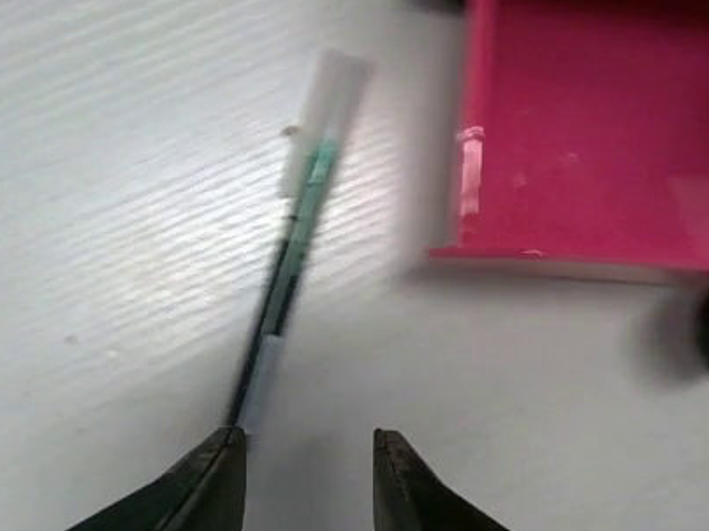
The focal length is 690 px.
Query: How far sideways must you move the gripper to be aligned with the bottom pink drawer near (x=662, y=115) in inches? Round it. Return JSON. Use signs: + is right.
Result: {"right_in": 4}
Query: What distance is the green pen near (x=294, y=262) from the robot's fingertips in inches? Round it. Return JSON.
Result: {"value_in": 3}
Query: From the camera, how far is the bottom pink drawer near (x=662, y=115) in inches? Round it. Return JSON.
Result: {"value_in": 8}
